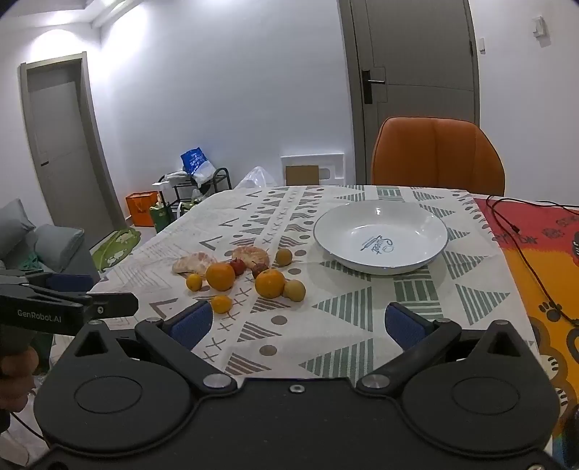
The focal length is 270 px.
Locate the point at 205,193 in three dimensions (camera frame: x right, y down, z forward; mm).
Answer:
(-746, -370, 2100)

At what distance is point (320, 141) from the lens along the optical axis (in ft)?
5.891

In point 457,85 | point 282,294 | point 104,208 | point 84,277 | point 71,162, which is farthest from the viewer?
point 104,208

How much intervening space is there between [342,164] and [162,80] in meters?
1.680

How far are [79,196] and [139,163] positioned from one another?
2.376 feet

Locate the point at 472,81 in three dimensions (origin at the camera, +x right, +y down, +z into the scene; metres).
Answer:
(1.150, -1.036, 1.261)

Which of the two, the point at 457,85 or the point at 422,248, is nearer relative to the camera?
the point at 422,248

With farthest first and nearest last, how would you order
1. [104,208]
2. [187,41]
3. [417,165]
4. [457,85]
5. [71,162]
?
[104,208], [71,162], [187,41], [457,85], [417,165]

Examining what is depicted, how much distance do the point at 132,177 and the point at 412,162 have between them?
2639mm

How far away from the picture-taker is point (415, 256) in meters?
0.372

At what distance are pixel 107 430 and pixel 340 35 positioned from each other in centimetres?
193.6

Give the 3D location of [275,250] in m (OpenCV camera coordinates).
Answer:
(-0.035, 0.018, 0.441)

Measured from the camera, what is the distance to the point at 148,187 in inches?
93.82

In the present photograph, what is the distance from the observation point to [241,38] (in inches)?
59.76

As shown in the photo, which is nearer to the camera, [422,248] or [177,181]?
[422,248]

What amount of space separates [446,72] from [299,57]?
0.981 meters

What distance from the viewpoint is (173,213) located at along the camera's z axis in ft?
7.599

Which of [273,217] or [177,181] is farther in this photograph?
[177,181]

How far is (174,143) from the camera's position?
2084 mm

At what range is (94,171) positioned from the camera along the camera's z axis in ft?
7.104

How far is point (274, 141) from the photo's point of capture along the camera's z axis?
188.5cm

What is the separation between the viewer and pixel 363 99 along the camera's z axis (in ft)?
5.139

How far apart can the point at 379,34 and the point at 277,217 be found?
5.186ft
